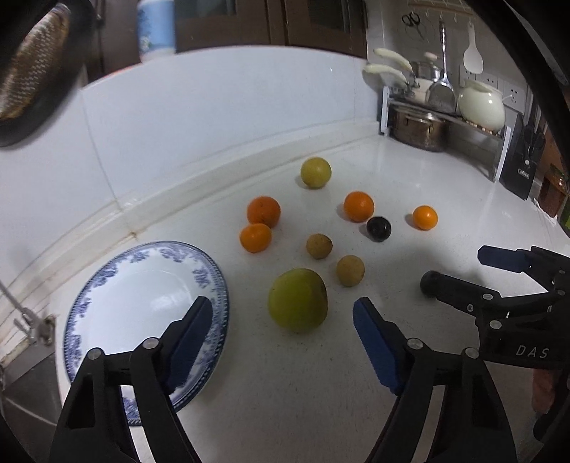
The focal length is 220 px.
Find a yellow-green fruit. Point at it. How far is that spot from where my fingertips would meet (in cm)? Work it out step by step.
Where the fingertips would meet: at (282, 298), depth ≈ 13.1 cm
Yellow-green fruit: at (298, 302), depth ≈ 14.7 cm
Ahead = object depth - fingertip depth = 14.7 - 13.1 = 1.6 cm
Right of the fingertips ≈ 1.1 cm
Down from the fingertips ≈ 0.7 cm
Distance = sqrt(ahead^2 + right^2 + down^2) = sqrt(1.6^2 + 1.1^2 + 0.7^2) = 2.1 cm
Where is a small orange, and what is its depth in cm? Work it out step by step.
Pixel: (359, 204)
Edges: (358, 191), (358, 222)
Apparent size = 222 - 191 = 31 px
Real size ≈ 3.9 cm
Distance = focal length * real size / apparent size = 220 * 3.9 / 31 = 27.7 cm
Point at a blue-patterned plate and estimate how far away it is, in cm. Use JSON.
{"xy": [147, 288], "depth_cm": 20.6}
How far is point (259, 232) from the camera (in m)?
0.230
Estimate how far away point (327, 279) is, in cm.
20.8
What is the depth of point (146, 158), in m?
0.262
